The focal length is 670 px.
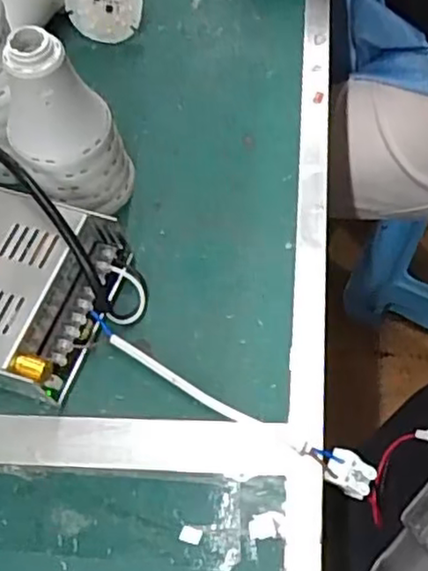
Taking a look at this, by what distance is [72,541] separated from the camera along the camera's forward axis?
0.38 m

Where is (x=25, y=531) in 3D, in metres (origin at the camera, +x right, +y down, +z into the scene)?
(-0.107, 0.142, 0.391)

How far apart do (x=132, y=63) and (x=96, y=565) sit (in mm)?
378

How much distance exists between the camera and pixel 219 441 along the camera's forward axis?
0.40 m

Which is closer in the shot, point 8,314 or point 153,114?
point 8,314

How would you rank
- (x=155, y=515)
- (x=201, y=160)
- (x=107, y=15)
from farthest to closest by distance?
(x=107, y=15) → (x=201, y=160) → (x=155, y=515)

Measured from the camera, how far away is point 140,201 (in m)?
0.49

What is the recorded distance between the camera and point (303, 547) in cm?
36.4

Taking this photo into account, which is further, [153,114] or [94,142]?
[153,114]

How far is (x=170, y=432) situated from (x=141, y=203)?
17.1 cm

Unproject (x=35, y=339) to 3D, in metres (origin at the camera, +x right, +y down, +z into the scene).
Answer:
(-0.108, 0.033, 0.415)

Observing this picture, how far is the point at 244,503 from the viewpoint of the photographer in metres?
0.38

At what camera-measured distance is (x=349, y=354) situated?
114.7cm

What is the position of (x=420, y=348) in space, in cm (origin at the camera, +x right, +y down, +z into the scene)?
(36.3, 11.1, 115.0)

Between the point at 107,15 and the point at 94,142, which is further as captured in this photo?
the point at 107,15

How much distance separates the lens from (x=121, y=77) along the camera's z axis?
541 millimetres

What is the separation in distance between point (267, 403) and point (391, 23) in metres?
0.46

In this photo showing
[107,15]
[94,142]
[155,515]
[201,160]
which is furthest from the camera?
[107,15]

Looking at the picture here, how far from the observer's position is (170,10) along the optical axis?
56.5 centimetres

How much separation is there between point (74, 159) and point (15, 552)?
23.6 cm

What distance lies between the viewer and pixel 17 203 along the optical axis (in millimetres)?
440

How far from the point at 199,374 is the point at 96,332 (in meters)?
0.07

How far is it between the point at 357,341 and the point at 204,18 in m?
0.73
